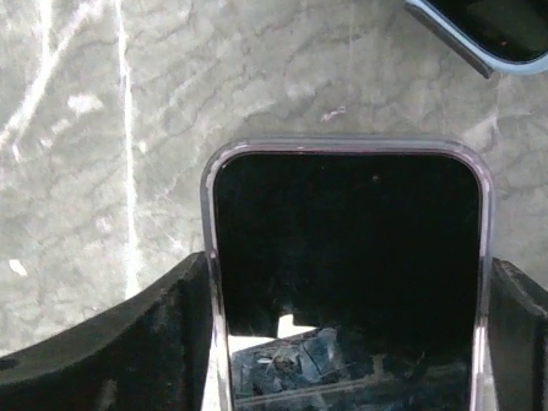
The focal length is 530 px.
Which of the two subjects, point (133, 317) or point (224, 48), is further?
point (224, 48)

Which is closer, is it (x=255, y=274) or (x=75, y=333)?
(x=75, y=333)

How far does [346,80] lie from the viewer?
0.14 meters

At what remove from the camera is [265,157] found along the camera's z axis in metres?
0.14

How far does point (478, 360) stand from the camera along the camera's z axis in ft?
0.46

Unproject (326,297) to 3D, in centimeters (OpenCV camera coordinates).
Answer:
(1.4, 2.4, 14.2)

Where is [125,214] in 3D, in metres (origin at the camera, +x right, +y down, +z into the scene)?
(-0.041, 0.002, 0.161)

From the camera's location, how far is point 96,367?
3.31 inches

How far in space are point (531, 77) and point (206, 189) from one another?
8.9 centimetres

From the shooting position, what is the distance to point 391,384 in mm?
144

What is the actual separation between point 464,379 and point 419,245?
0.04 m

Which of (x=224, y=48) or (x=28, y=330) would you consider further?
(x=28, y=330)

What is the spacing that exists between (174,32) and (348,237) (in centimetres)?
6.9

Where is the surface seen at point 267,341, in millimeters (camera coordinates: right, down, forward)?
(-1, 37, 148)

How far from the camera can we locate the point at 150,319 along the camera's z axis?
105 mm

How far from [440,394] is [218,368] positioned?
62 millimetres

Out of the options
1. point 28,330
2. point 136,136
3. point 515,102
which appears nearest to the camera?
point 515,102

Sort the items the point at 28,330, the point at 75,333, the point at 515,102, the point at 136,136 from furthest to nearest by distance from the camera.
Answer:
the point at 28,330
the point at 136,136
the point at 515,102
the point at 75,333

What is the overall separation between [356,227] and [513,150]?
4.7cm

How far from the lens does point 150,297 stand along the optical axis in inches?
4.62

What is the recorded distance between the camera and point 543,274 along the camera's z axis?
0.14 m

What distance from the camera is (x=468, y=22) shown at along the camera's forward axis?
0.355ft

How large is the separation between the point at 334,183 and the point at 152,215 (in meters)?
0.06
